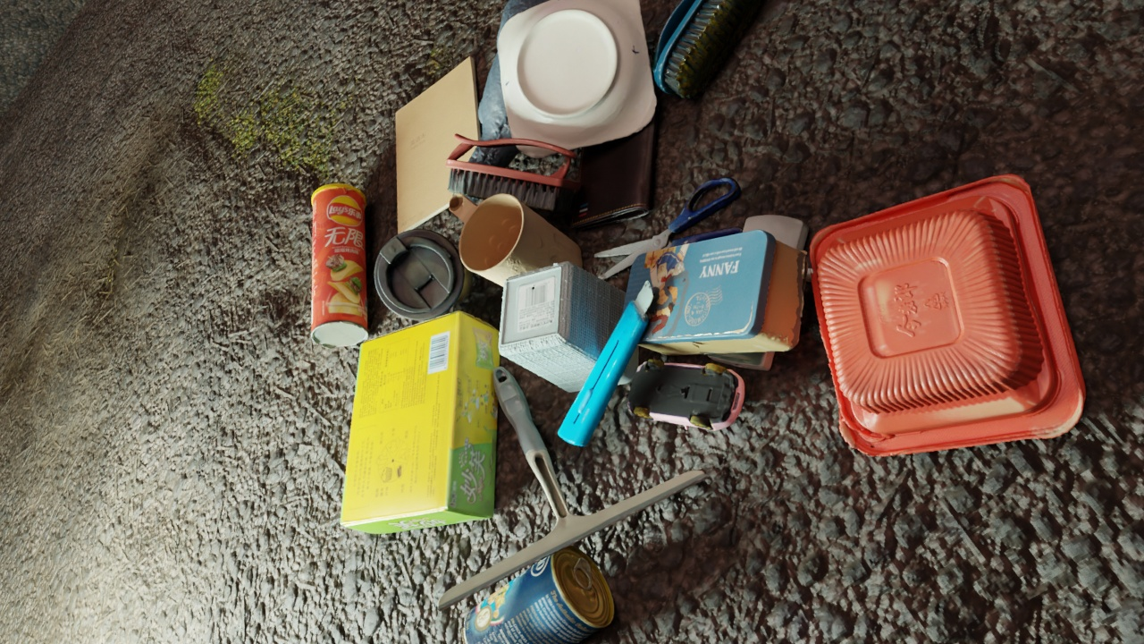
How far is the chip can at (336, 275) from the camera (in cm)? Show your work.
Edge pixels: (340, 183), (339, 347)
Physical span across the view ≈ 21.2 cm
Span in pixels = √((340 - 339)² + (347 - 183)²) = 164 px
Focal length ≈ 820 px
Distance = focal length · physical span / span in pixels = 820 · 21.2 / 164 = 106.0 cm
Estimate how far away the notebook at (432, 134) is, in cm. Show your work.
Edge pixels: (472, 58), (398, 232)
Physical span across the view ≈ 24.7 cm
Span in pixels = √((472 - 398)² + (232 - 58)²) = 189 px
Distance = focal length · physical span / span in pixels = 820 · 24.7 / 189 = 107.2 cm
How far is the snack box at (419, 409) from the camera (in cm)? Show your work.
Edge pixels: (423, 322), (422, 528)
Physical span across the view ≈ 21.8 cm
Span in pixels = √((423 - 422)² + (528 - 322)²) = 206 px
Distance = focal length · physical span / span in pixels = 820 · 21.8 / 206 = 86.8 cm
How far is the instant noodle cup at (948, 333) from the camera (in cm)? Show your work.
Edge pixels: (904, 203), (972, 446)
Physical span across the view ≈ 17.8 cm
Span in pixels = √((972 - 904)² + (446 - 203)²) = 252 px
Distance = focal length · physical span / span in pixels = 820 · 17.8 / 252 = 57.9 cm
